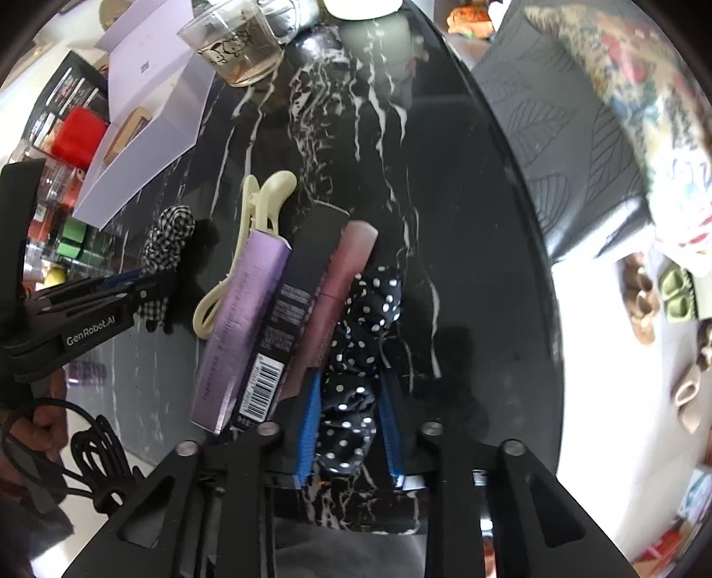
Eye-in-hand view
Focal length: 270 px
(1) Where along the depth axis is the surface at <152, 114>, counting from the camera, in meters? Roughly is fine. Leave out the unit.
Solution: 0.29
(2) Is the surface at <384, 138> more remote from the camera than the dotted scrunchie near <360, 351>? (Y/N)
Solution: Y
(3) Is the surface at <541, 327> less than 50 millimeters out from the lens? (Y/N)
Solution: N
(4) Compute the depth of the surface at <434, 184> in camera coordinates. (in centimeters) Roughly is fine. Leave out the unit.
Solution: 14
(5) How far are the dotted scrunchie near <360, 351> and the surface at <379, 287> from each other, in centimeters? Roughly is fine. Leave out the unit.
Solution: 3
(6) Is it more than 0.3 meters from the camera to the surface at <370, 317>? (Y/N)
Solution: N
